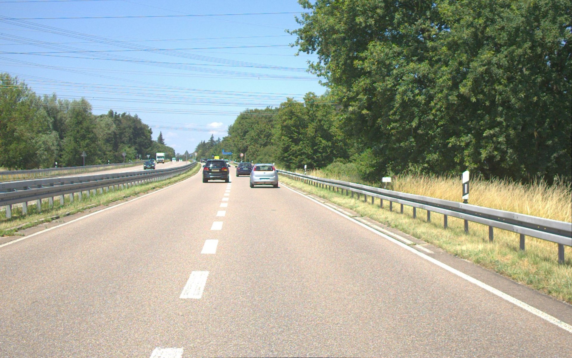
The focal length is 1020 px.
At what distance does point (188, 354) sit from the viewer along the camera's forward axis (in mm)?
8185

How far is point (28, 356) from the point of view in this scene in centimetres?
802

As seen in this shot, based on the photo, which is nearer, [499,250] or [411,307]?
[411,307]

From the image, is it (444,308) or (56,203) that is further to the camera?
(56,203)

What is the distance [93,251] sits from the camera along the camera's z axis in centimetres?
1744

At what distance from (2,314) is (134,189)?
120 ft

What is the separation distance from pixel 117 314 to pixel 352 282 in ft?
12.3

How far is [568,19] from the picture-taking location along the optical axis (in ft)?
115

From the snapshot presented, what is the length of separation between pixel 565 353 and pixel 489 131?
30.8 metres

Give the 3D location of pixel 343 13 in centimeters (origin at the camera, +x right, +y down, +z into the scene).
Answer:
(273, -736, 4666)

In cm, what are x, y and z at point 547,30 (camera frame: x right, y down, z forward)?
(907, -494, 3514)

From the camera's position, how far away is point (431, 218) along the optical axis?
2632 centimetres

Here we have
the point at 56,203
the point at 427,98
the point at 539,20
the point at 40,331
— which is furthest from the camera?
the point at 427,98

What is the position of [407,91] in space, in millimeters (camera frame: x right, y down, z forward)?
(4846, -3266, 40091)

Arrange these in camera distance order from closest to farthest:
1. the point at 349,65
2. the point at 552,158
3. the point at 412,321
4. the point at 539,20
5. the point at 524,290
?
1. the point at 412,321
2. the point at 524,290
3. the point at 539,20
4. the point at 552,158
5. the point at 349,65

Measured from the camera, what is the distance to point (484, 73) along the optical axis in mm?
36811

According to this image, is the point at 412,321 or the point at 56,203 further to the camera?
the point at 56,203

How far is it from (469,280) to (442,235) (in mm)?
6480

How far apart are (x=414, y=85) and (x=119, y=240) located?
22500mm

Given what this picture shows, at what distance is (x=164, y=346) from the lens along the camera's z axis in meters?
8.53

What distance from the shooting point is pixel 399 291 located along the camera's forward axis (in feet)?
40.3

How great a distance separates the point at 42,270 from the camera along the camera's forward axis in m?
14.5

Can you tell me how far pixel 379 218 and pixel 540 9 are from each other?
1119 centimetres
